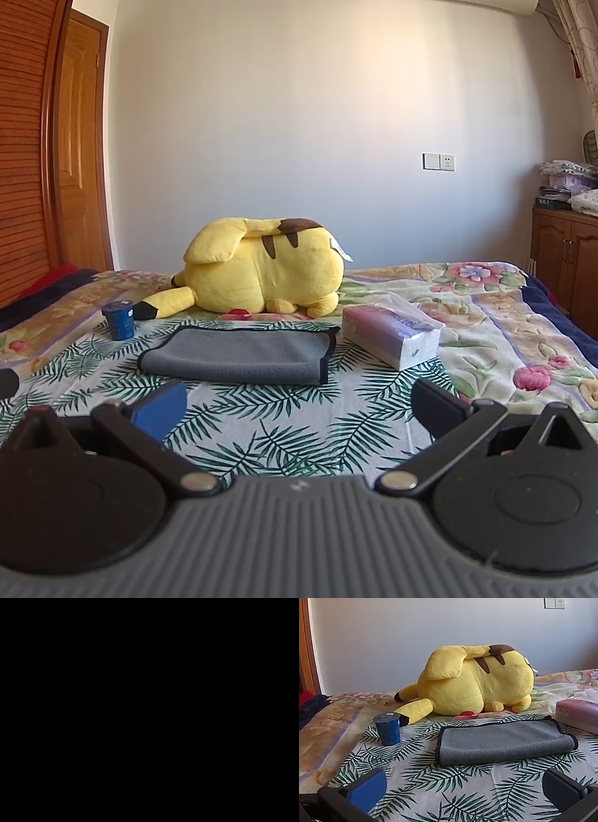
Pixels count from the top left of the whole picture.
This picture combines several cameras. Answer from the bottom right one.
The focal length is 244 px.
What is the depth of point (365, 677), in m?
1.77
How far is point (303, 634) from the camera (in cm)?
146.9
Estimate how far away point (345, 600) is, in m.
1.53
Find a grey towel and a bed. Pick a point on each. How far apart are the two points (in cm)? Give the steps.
Grey towel: at (506, 738), depth ≈ 53.4 cm
Bed: at (301, 749), depth ≈ 53.2 cm
Difference in the image plane ≈ 52.9 cm
Depth difference = 53.4 − 53.2 = 0.2 cm
Distance = √(difference in the image plane² + depth difference²) = √(52.9² + 0.2²) = 52.9 cm
